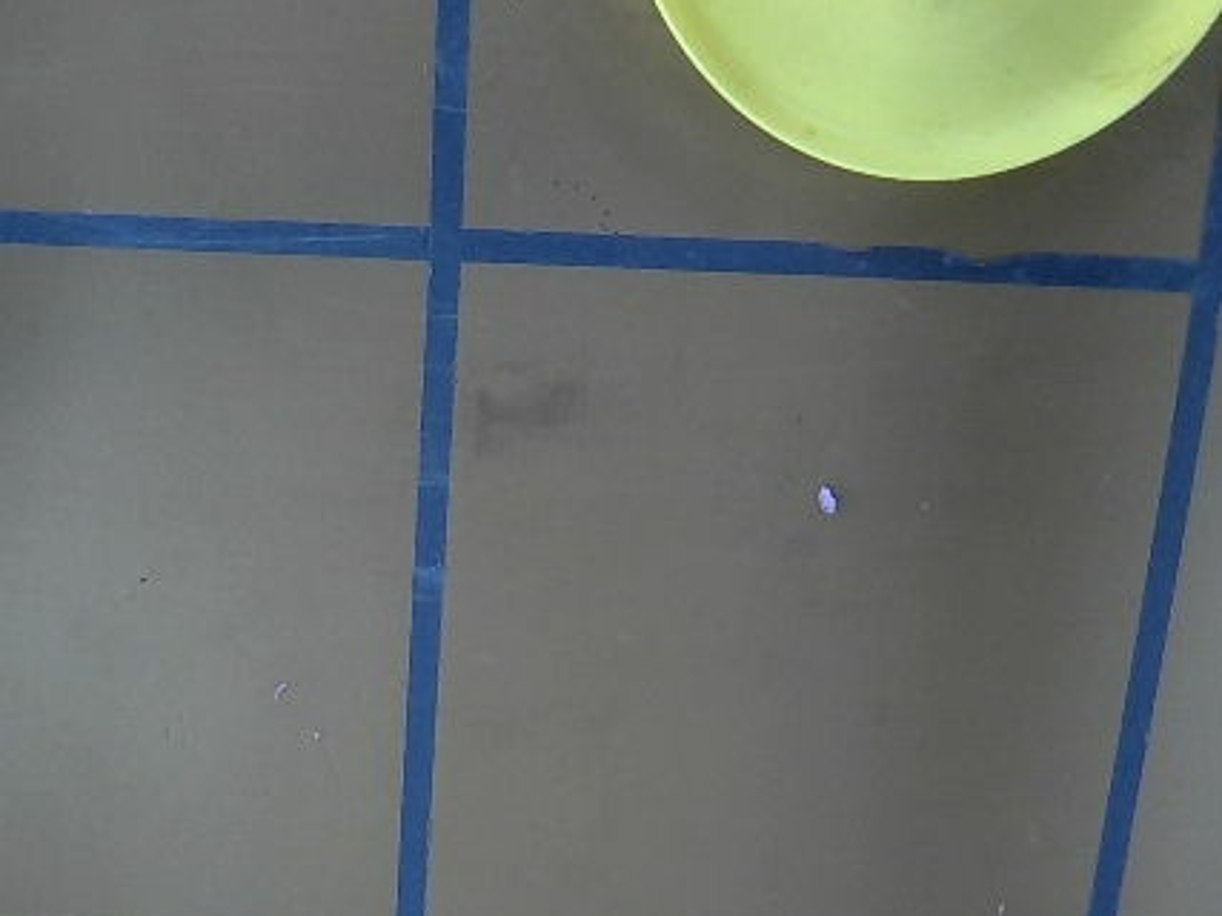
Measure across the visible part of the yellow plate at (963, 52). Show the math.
Actual span: about 14.8 cm
Edge pixels: (679, 41), (1197, 41)
Apparent span = 1197 - 679 = 518 px
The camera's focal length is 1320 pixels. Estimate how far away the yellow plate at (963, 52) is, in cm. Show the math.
Distance = focal length * actual span / apparent span = 1320 * 14.8 / 518 = 37.7 cm
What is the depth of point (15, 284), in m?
0.409
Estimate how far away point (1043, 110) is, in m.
0.384
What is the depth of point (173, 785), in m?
0.447
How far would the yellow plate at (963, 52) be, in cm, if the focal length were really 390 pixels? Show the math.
Distance = focal length * actual span / apparent span = 390 * 14.8 / 518 = 11.1 cm
